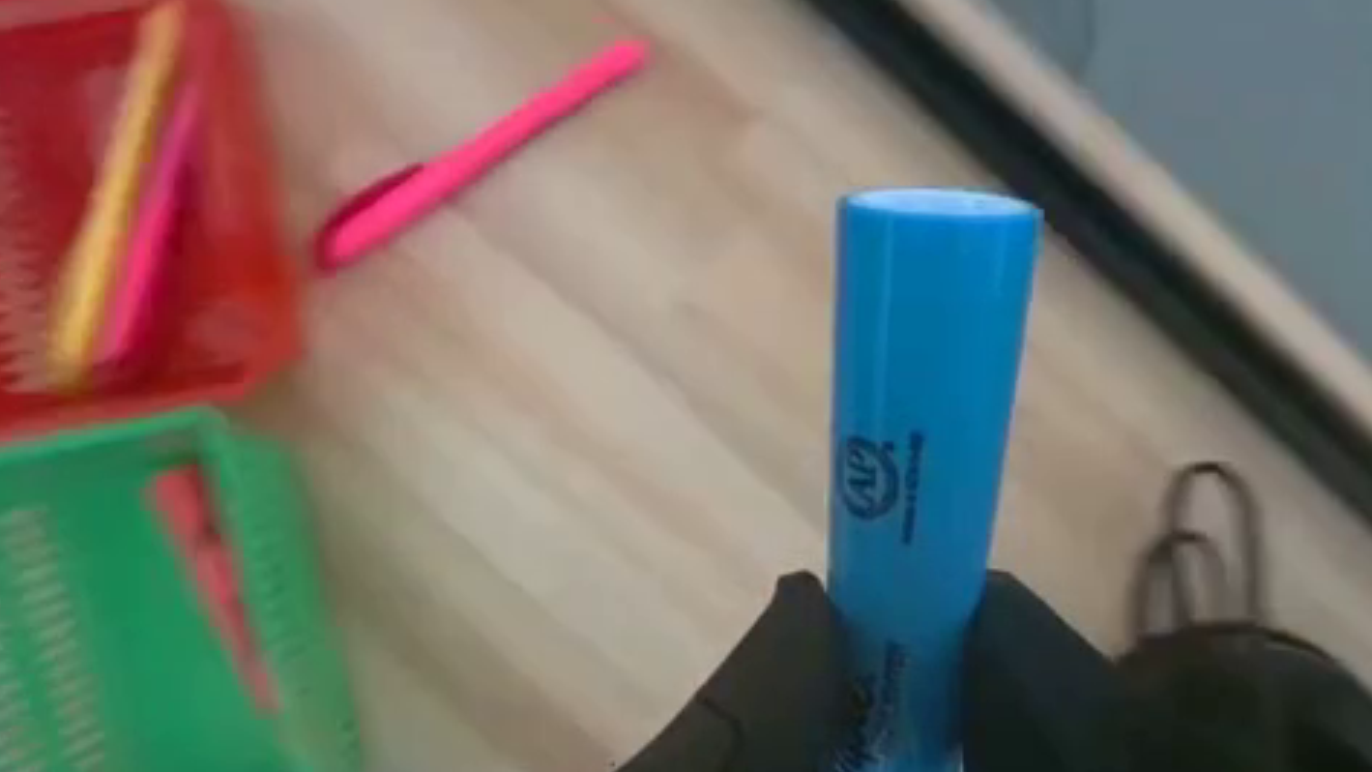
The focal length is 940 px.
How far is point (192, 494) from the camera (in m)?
0.326
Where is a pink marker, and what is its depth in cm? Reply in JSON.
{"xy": [404, 195], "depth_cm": 32.4}
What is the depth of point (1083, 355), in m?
0.337
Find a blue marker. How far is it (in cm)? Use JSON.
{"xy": [938, 248], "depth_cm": 7.9}
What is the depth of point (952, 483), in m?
0.085
